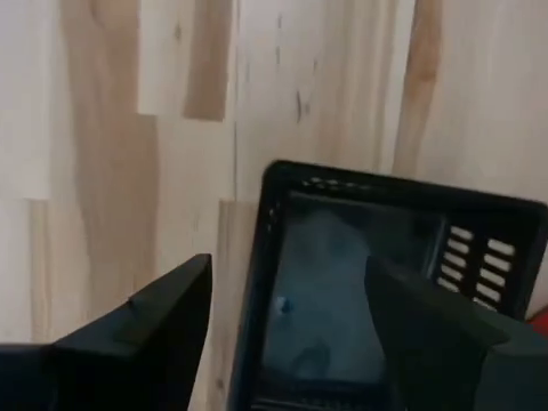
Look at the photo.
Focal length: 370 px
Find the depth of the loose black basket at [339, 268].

20.9 centimeters

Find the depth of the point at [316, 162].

20.0 centimeters

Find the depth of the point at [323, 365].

21.8 centimeters

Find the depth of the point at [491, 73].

19.7 centimeters

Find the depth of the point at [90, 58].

18.6 centimeters

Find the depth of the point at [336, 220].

20.4 centimeters

